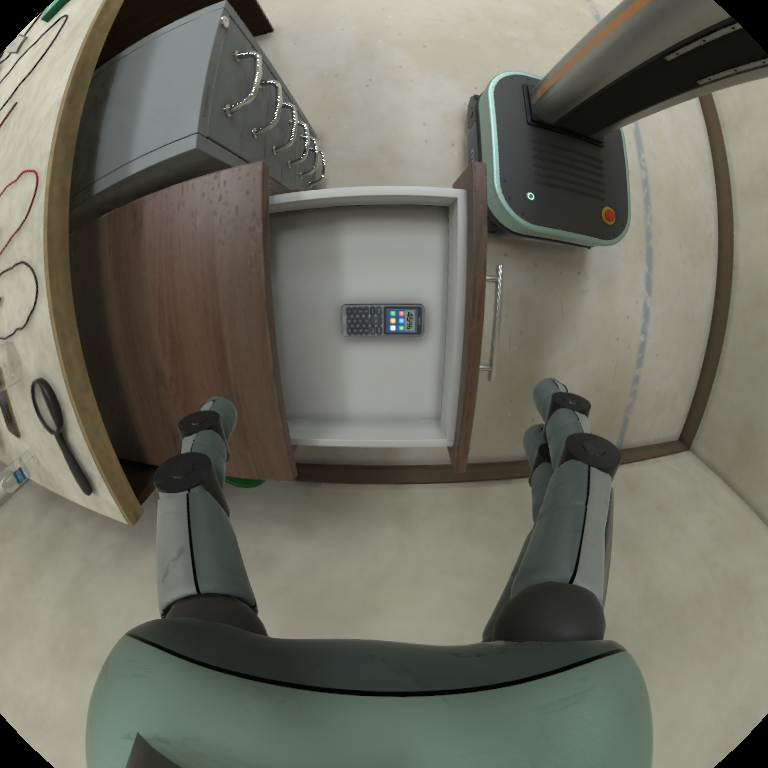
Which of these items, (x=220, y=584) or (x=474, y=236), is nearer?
(x=220, y=584)

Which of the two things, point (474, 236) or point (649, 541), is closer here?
point (474, 236)

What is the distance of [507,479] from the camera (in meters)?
1.024

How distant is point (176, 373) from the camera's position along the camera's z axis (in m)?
0.350

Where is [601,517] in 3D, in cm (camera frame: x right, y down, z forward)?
(4.6, 2.8, 4.8)

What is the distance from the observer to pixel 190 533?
52 mm

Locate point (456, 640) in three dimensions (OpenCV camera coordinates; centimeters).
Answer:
(16.1, 57.0, 49.6)

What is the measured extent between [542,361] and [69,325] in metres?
1.183

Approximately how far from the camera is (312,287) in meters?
0.415

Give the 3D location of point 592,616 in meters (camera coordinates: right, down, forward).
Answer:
(0.030, 0.033, 0.027)

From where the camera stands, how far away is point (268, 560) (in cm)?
70.6

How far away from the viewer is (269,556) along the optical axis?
72.0 centimetres

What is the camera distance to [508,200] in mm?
557

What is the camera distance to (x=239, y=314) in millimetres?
321

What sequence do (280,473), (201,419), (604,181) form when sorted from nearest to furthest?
(201,419)
(280,473)
(604,181)

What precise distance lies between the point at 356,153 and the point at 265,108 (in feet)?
1.426

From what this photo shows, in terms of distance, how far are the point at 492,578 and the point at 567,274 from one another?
3.111 feet

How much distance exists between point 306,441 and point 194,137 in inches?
17.42

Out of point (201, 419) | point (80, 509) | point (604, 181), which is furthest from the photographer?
point (80, 509)

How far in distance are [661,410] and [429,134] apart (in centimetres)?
151.0

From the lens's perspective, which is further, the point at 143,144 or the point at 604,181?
the point at 604,181

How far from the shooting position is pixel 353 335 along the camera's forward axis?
429mm

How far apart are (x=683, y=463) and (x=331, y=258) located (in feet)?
5.593
